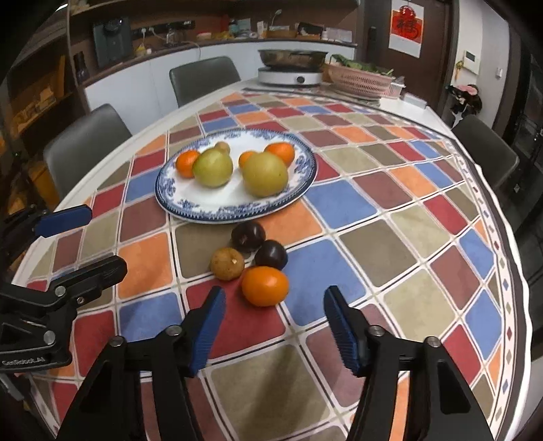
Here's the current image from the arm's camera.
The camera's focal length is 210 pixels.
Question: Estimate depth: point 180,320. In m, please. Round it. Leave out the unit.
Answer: 0.15

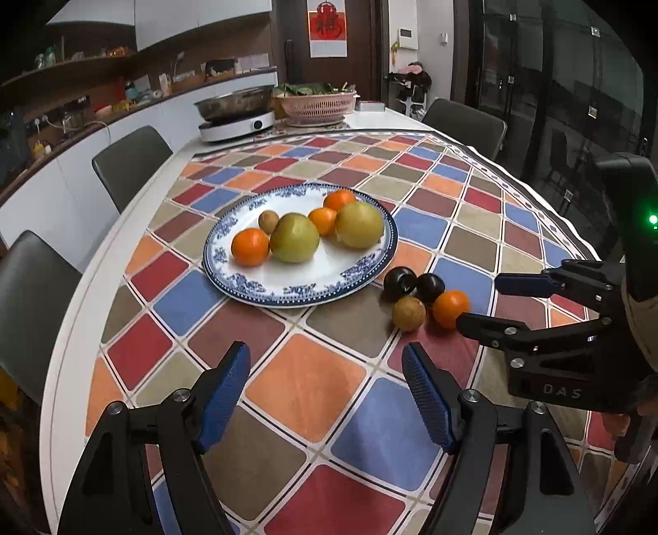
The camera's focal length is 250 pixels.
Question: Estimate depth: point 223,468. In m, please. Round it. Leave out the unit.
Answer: 0.13

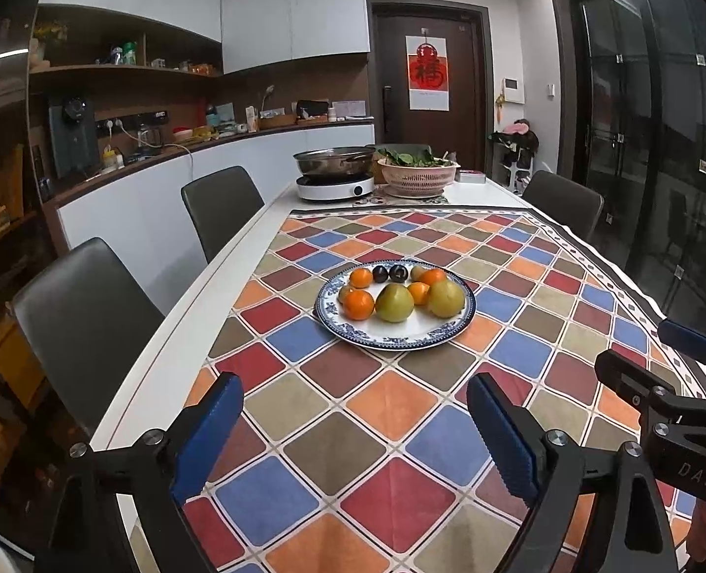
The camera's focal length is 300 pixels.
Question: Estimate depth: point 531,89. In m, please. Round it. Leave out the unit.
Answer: 1.65

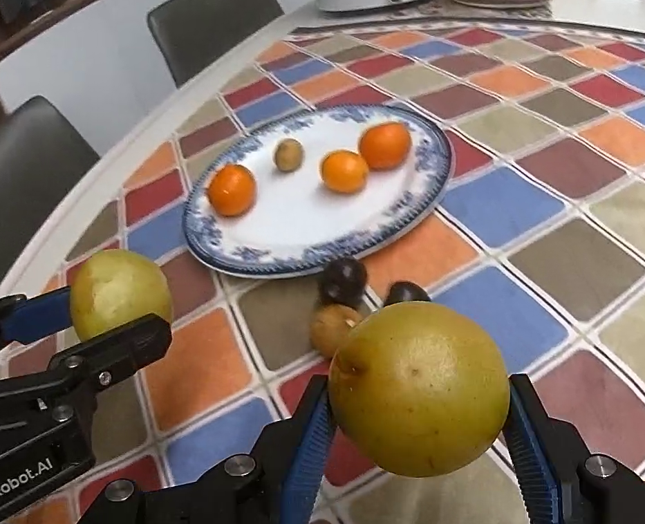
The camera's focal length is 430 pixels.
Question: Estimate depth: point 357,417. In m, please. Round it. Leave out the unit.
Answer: 0.09

